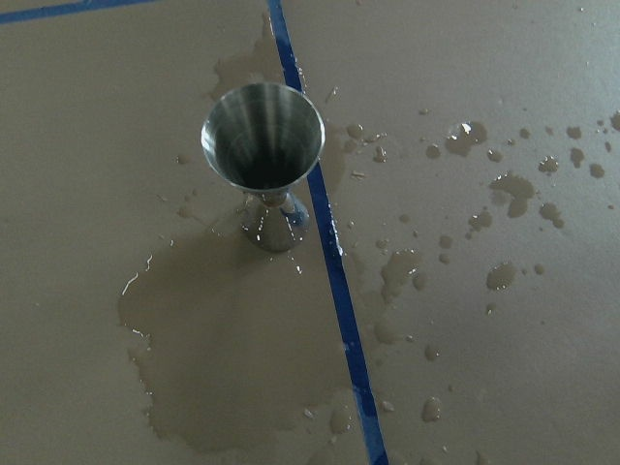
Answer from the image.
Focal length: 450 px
Query: From the spot at (463,76), how far is the spot at (181,201), in centimeters?
Result: 21.4
Query: From the spot at (412,265), how far is the spot at (503,370), in centimeters?
Result: 8.1
Query: From the spot at (123,283), how far is the spot at (563,138), in centimeters?
Result: 30.5
